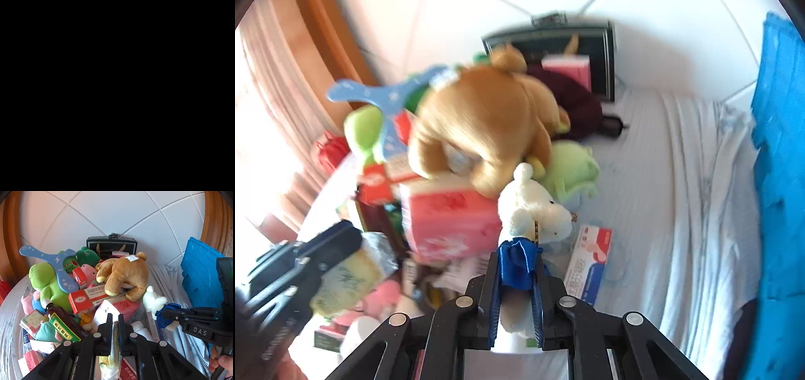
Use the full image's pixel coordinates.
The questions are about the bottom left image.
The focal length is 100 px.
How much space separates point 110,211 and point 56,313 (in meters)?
0.575

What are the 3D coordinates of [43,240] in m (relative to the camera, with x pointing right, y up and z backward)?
(-0.500, 0.327, -0.469)

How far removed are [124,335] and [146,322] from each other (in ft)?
0.867

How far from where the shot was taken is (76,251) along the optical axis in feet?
1.878

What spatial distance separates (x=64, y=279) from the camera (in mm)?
239

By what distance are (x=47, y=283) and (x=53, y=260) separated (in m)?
0.083

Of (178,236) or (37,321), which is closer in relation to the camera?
(37,321)

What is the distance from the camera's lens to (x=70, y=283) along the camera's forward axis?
0.793 ft

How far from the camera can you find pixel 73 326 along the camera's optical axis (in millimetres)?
174

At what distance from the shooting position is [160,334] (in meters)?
0.259

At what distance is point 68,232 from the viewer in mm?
486

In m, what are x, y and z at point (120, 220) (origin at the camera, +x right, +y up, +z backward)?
(0.027, 0.392, -0.486)

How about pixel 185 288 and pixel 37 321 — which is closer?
pixel 37 321

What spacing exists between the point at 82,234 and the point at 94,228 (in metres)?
0.086

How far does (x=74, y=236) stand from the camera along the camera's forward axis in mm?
508

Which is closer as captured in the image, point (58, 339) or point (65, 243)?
point (58, 339)

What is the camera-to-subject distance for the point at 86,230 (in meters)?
0.502
